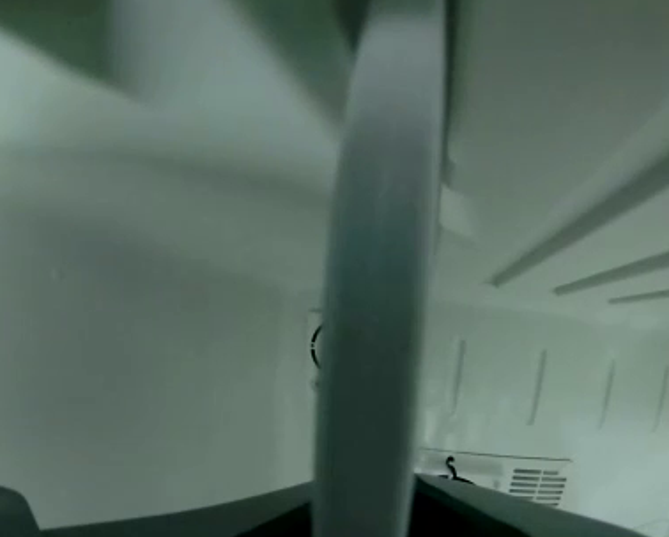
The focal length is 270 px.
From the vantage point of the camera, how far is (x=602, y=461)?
9.9 centimetres

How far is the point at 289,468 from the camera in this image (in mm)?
175

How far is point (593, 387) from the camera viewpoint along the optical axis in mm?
117

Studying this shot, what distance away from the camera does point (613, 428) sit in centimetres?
10.3

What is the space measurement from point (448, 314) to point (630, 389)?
0.498 ft

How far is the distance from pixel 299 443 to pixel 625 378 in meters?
0.25

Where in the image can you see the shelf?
(376,332)

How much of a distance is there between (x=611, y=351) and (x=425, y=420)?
5.63 inches

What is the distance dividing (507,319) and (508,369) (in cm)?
3.3

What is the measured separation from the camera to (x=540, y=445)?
0.12 meters

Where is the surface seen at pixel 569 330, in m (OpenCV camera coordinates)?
(0.153, 0.033, 0.132)

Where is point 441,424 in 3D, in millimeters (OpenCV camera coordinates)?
(70, 102, 147)

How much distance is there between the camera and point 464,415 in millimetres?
144

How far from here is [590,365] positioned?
0.12 meters

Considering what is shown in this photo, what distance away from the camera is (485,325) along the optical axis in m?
0.15
